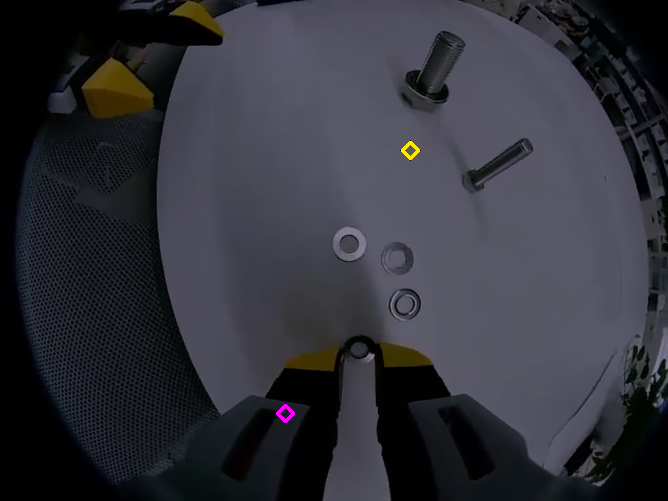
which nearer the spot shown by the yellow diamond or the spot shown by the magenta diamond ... The spot shown by the magenta diamond
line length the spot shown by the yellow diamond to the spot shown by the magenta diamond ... 6.2 in
